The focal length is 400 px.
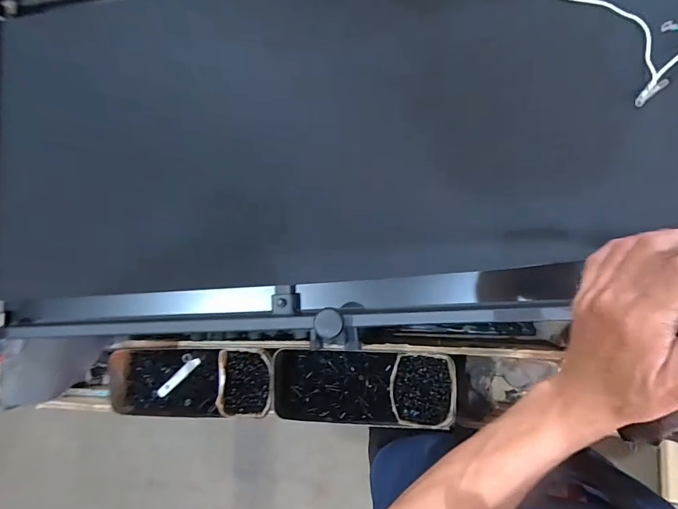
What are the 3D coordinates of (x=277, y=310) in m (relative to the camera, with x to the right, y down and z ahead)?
(-0.073, 0.066, 0.464)

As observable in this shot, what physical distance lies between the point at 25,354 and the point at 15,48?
1.522 feet

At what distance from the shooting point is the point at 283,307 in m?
0.47

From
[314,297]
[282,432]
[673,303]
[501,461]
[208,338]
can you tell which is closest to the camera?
[673,303]

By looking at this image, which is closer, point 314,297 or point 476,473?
point 476,473

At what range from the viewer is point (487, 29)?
50.9 cm

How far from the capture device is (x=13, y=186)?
0.59 m

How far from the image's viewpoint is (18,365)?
53.8 cm

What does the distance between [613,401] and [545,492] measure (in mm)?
200

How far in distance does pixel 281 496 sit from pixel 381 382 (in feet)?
3.03

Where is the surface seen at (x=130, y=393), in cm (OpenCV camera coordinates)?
(-40.4, 27.0, 76.9)

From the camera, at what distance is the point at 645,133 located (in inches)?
17.89

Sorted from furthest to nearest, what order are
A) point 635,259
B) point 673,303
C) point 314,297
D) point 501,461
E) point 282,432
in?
1. point 282,432
2. point 314,297
3. point 501,461
4. point 635,259
5. point 673,303

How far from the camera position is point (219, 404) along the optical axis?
71.1cm

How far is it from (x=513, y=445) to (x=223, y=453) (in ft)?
3.96

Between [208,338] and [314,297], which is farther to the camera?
[208,338]

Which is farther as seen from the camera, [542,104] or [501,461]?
[542,104]

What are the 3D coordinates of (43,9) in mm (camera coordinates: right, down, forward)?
(-471, -390, 632)

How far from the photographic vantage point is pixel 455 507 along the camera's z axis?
1.012 feet

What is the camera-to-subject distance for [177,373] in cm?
74.9

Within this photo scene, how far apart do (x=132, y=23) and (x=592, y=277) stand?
83.1 cm

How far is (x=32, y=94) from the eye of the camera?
0.63 metres

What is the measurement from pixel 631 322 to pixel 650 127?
31.3 centimetres
